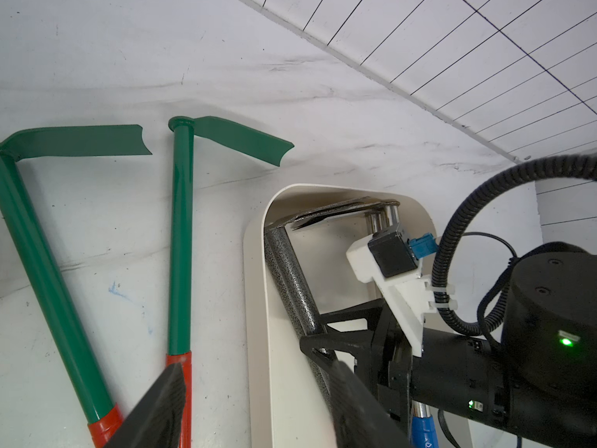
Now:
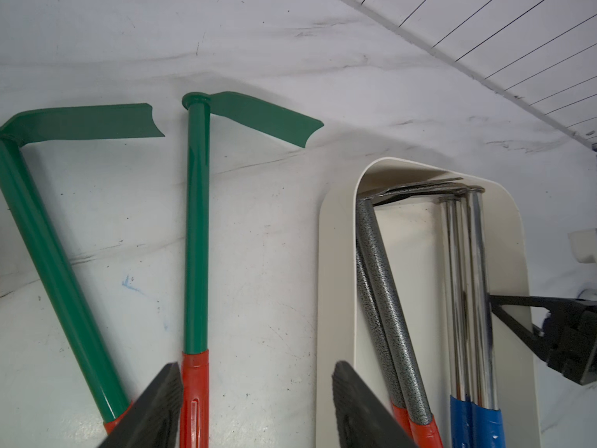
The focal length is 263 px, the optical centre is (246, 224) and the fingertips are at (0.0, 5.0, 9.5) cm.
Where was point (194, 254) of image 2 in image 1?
[178, 261]
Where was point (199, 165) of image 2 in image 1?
[183, 181]
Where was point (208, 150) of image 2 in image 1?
[192, 167]
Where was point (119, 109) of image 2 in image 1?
[112, 129]
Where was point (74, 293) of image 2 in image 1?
[63, 297]
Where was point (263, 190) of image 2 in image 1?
[242, 204]
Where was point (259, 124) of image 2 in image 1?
[237, 145]
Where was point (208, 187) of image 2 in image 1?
[192, 200]
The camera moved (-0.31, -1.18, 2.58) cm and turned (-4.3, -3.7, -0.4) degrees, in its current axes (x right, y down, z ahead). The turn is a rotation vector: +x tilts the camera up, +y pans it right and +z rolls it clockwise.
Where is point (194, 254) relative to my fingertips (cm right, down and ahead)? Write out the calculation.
Match in image 1: (178, 261)
Lens distortion: small
With the camera's turn undone = (178, 261) rotated by (4.3, 3.7, 0.4) degrees = (196, 240)
Parallax in y = 240 - 254 = -14 px
Pixels from centre = 240 - 224 = 16 px
Depth = (focal length * move down - pixels from centre * move ahead) / parallax = (263 * (-1.18) - 16 * 2.58) / (-14) = (-310.34 - 41.28) / (-14) = -351.62 / (-14) = 25.1 cm
Right of the camera ~ -4.9 cm
Down from the camera ~ 2.6 cm
Offset = (right, down, depth) - fingertips = (-4.9, 2.6, 25.1) - (0.0, 5.0, 9.5) = (-4.9, -2.4, 15.6) cm
Would the fingertips close on that exact spot? no
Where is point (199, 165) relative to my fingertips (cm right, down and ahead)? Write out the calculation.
Match in image 1: (183, 181)
Lens distortion: small
With the camera's turn undone = (183, 181) rotated by (4.3, 3.7, 0.4) degrees = (200, 161)
Parallax in y = 161 - 165 = -4 px, too small to triangulate
Depth by eye ~ 25.0 cm
Right of the camera ~ -4.5 cm
Down from the camera ~ -5.3 cm
Offset = (right, down, depth) - fingertips = (-4.5, -5.3, 25.0) - (0.0, 5.0, 9.5) = (-4.5, -10.3, 15.5) cm
Would the fingertips close on that exact spot? no
